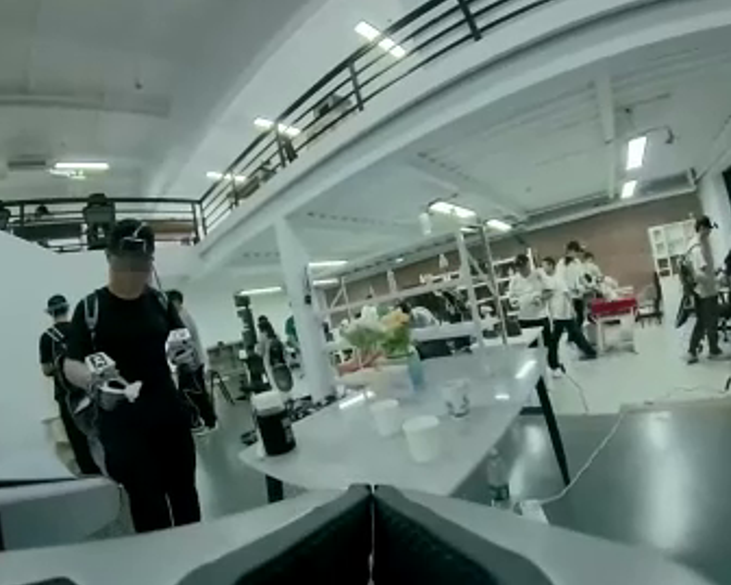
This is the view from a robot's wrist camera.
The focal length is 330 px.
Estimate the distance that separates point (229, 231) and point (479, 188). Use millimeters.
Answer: I'd say 3747 millimeters.
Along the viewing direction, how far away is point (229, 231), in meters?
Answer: Close to 4.718 meters.
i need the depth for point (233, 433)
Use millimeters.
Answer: Roughly 3302 millimeters.
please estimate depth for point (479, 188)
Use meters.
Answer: Roughly 4.634 meters.
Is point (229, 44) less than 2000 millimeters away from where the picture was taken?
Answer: nope
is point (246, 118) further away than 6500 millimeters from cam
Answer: nope
